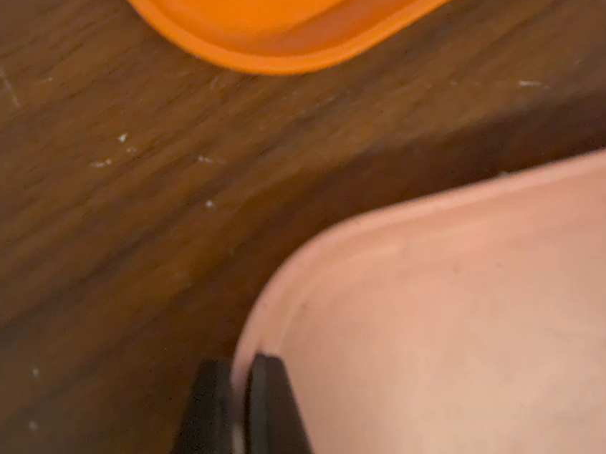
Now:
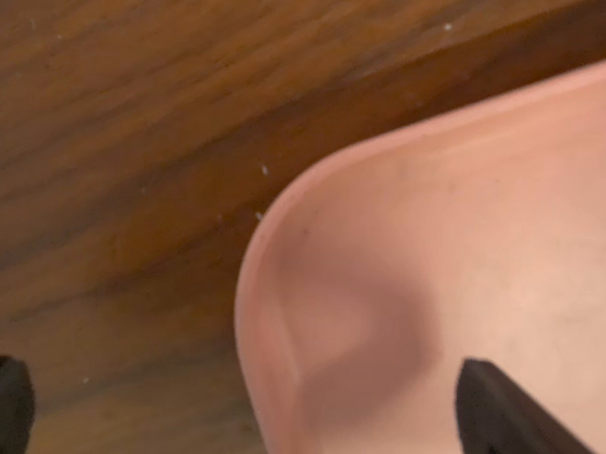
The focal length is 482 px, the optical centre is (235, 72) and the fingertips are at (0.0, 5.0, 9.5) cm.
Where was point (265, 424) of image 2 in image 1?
out of view
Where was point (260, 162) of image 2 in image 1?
[30, 362]
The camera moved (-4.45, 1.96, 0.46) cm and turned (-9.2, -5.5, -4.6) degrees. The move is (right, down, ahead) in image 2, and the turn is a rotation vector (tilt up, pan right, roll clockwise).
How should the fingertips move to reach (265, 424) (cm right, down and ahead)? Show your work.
Same point in image 1: out of view, so can't triangulate
Depth ≈ 10.6 cm
Right of the camera ≈ 0.7 cm
Down from the camera ≈ 7.2 cm
From the fingertips = (right, down, depth) − fingertips = (0.7, 7.2, 10.6) − (0.0, 5.0, 9.5) = (0.7, 2.2, 1.1) cm
Between the fingers? no
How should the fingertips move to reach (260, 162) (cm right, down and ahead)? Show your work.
Same point in image 1: (30, 362)
Lens distortion: small
With the camera's turn undone = (30, 362) rotated by (9.2, 5.5, 4.6) degrees = (78, 244)
Disparity in x = 78 − 260 = -182 px
Pixels from centre = 78 − 235 = -157 px
Depth = (focal length × move right − pixels from centre × move ahead) / disparity = (482 × (-4.45) − (-157) × 0.46) / (-182) = (-2144.9 − (-72.22)) / (-182) = -2072.68 / (-182) = 11.4 cm
Right of the camera = (x − centre x) × depth / focal length = (260 − 235) × 11.4 / 482 = 0.6 cm
Down from the camera = (y − centre y) × depth / focal length = (162 − 72) × 11.4 / 482 = 2.1 cm
From the fingertips = (right, down, depth) − fingertips = (0.6, 2.1, 11.4) − (0.0, 5.0, 9.5) = (0.6, -2.9, 1.9) cm
Between the fingers? no
